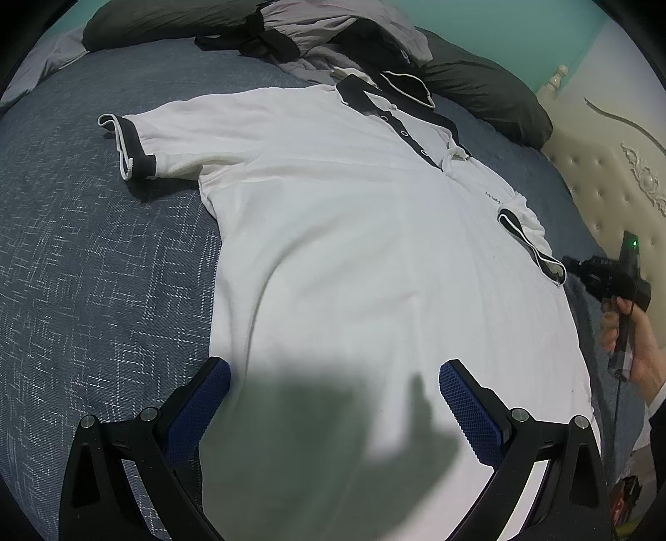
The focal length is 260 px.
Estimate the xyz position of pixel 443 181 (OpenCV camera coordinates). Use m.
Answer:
(0.123, -0.115, 0.256)

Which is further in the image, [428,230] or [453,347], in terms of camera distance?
[428,230]

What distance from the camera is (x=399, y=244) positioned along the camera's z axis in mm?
178

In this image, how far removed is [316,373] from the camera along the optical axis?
12.0 cm

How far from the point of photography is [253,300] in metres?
0.12

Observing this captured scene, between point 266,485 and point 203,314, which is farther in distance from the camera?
point 203,314

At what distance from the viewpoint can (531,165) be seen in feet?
2.12

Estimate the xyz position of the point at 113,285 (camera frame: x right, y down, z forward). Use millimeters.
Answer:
(-119, 1, 102)

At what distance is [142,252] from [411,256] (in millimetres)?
173

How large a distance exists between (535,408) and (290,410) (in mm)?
212

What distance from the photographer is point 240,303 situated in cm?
12.1

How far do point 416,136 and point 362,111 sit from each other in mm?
86

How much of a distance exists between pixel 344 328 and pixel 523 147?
110.8cm

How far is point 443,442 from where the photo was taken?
0.12 m

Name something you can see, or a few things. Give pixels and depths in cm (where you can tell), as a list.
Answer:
- white polo shirt (354,232): 16.7 cm
- blue-grey patterned cover (83,271)
- cream tufted headboard (603,175)

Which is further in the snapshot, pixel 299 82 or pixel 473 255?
pixel 299 82

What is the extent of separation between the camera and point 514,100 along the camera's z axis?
1.902 feet

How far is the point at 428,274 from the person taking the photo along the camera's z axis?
0.17m
